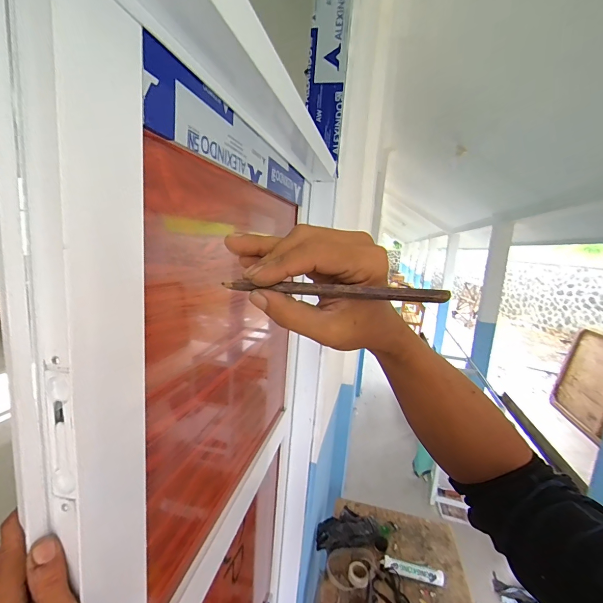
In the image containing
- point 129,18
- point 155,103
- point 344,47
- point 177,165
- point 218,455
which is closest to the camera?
point 129,18

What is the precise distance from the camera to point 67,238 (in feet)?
0.774

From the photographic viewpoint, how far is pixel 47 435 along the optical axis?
268 millimetres

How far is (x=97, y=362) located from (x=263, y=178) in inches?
16.84

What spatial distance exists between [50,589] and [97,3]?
0.445 meters

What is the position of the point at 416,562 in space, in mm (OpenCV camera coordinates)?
(479, 1087, 1403)

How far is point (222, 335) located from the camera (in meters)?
0.537

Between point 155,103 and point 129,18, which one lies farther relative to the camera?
point 155,103

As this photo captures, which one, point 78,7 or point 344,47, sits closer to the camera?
point 78,7

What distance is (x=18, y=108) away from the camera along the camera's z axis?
0.227 m

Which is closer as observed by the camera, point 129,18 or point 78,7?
point 78,7

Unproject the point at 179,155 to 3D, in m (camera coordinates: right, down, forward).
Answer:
(-0.130, -0.156, 0.359)

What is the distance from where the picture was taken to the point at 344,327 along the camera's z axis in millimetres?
248

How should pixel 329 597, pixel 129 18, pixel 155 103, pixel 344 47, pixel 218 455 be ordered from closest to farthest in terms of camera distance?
pixel 129 18, pixel 155 103, pixel 218 455, pixel 344 47, pixel 329 597

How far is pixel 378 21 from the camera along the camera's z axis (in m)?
1.481

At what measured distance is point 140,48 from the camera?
0.925 ft

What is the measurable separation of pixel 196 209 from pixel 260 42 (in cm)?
19.4

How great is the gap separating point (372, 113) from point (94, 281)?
1650 mm

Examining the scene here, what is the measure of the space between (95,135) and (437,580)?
5.630 feet

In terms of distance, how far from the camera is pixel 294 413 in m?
1.061

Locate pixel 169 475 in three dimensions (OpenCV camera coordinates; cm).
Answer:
(-18.8, 24.9, 48.0)

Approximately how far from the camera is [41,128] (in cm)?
23.8

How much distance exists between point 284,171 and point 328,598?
4.832 ft
